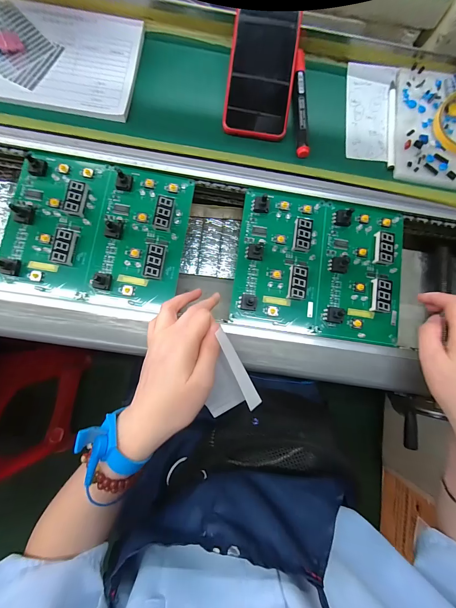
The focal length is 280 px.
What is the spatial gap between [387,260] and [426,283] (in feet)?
0.591

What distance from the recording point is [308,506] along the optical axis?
24.5 cm

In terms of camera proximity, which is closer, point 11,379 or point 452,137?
point 452,137

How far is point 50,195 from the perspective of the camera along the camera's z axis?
1.047 feet

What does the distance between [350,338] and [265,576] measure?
0.769 feet

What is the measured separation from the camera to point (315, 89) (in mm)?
357

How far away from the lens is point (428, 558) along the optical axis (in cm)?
26.7

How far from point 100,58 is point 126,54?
0.032 meters

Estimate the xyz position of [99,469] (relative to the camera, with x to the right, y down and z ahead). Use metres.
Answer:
(-0.107, 0.138, 0.231)

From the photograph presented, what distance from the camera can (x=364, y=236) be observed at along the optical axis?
344 millimetres

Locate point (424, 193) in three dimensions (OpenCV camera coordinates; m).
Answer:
(0.243, -0.137, 0.343)

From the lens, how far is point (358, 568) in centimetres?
22.5

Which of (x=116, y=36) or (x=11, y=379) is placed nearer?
(x=116, y=36)

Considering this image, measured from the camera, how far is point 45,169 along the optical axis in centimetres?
32.0

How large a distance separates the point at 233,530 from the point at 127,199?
0.342 metres

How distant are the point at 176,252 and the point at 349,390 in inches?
24.79

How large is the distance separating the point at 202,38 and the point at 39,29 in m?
0.194

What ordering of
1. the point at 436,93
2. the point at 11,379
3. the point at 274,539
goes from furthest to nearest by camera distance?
the point at 11,379 > the point at 436,93 > the point at 274,539

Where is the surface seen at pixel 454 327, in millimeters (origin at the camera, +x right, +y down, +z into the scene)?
(212, 22, 259)

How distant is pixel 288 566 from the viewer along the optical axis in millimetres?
198

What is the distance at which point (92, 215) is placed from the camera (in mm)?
319

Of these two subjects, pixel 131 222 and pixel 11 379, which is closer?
pixel 131 222

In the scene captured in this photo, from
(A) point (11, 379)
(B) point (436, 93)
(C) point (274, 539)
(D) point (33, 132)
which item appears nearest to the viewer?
(C) point (274, 539)
